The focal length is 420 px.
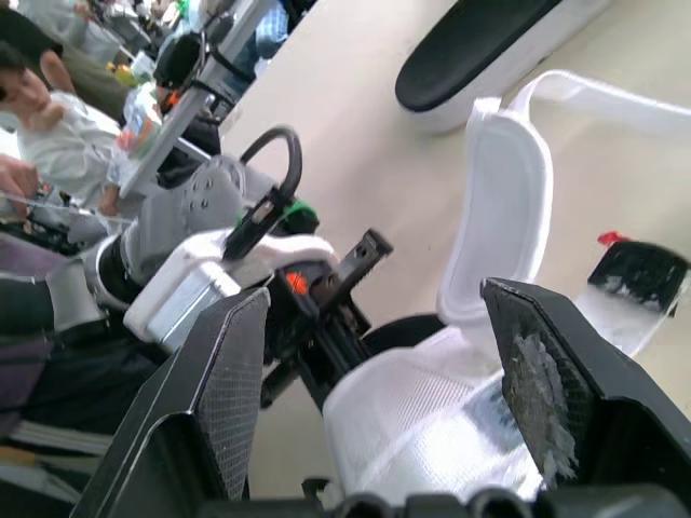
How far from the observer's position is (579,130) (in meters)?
0.225

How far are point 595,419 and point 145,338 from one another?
17.4 centimetres

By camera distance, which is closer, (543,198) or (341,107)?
(543,198)

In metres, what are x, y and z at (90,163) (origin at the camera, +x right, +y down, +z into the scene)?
(-0.814, -0.313, 1.328)

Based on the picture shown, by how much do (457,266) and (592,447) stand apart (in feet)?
0.365

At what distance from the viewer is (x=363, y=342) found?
0.208 meters

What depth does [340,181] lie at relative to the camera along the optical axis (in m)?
0.372

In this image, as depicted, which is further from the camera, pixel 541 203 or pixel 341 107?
pixel 341 107

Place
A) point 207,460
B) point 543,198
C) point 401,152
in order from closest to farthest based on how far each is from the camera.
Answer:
1. point 207,460
2. point 543,198
3. point 401,152

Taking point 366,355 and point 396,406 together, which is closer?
point 396,406

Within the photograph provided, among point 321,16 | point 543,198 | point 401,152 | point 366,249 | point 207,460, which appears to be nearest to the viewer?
point 207,460

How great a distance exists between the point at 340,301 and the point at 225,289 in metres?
0.052

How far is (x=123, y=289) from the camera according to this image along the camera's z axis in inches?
12.00

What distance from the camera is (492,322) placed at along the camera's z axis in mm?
101

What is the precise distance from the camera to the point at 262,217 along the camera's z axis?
17.3cm

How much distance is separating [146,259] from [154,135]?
1.100 m

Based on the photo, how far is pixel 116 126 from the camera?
1.399m

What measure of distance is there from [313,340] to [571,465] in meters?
0.140

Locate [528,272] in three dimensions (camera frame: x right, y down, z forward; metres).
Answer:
(0.057, 0.003, 0.133)

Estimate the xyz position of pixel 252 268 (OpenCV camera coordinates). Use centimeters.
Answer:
(-3.9, 0.3, 17.6)

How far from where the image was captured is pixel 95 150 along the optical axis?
1329 mm

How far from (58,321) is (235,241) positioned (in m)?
0.240

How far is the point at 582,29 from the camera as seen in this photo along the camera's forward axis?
24.5cm
